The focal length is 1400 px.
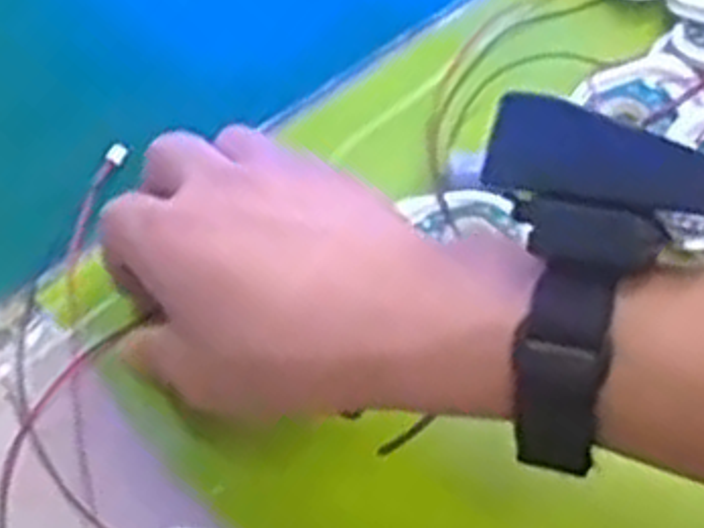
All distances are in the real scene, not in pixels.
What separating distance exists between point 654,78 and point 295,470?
0.703ft

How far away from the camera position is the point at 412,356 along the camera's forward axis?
1.280 ft

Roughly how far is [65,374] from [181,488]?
2.51 inches

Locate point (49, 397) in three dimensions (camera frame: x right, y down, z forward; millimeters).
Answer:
(-108, 47, 509)

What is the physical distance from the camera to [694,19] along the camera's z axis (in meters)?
0.566

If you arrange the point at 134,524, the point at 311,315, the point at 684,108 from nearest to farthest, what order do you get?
the point at 311,315 → the point at 134,524 → the point at 684,108

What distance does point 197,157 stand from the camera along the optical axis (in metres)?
0.475

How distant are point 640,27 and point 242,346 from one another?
256mm

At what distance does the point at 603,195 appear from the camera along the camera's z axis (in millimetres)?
370

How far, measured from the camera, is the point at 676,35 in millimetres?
563

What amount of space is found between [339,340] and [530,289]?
0.058 meters

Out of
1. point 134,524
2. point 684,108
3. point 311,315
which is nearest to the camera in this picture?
point 311,315

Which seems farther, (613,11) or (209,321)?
(613,11)

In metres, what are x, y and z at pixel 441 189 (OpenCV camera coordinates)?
(0.034, -0.028, 0.537)

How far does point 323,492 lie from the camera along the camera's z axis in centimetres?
48.7

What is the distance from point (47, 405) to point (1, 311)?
0.157ft

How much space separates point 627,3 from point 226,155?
206 millimetres

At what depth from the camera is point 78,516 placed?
0.485 m

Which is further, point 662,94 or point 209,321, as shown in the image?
point 662,94

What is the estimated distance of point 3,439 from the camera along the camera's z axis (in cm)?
50.3

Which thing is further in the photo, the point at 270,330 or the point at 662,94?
the point at 662,94

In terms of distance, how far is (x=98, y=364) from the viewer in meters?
0.513

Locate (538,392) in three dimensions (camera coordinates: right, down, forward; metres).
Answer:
(0.050, 0.034, 0.373)
